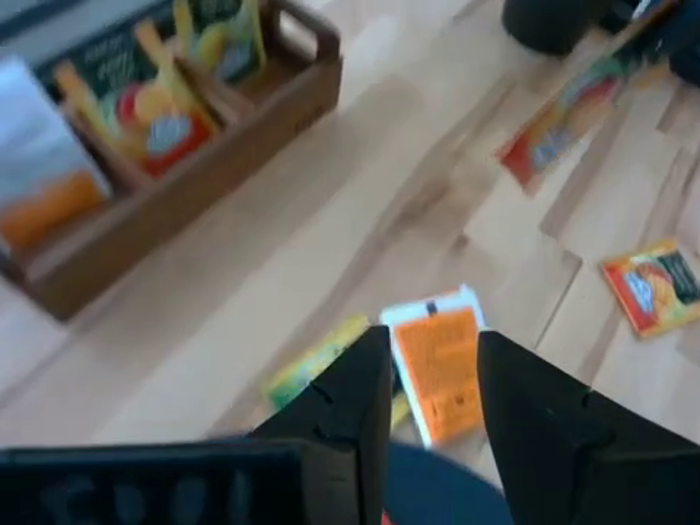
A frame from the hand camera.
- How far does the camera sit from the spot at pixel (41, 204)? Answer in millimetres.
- I'd estimate 284 millimetres.
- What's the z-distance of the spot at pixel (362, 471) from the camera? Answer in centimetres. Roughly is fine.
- The camera is 7 centimetres from the spot at pixel (362, 471).
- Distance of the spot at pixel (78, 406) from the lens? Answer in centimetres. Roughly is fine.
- Looks like 26 centimetres.
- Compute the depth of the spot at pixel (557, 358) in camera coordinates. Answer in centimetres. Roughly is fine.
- 30 centimetres.
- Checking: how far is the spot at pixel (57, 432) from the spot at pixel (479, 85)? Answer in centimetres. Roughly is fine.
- Close to 39 centimetres.
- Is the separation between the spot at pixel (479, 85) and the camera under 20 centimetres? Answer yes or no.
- no
